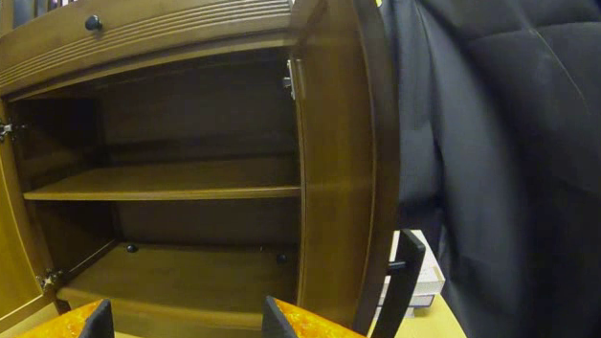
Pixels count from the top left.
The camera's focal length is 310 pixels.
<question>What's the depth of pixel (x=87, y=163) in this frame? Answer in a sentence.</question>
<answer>That's 66.2 cm.</answer>
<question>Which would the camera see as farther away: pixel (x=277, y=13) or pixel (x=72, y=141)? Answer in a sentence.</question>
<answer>The more distant is pixel (x=72, y=141).</answer>
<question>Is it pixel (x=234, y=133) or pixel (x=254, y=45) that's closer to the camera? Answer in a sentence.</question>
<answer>It's pixel (x=254, y=45).</answer>
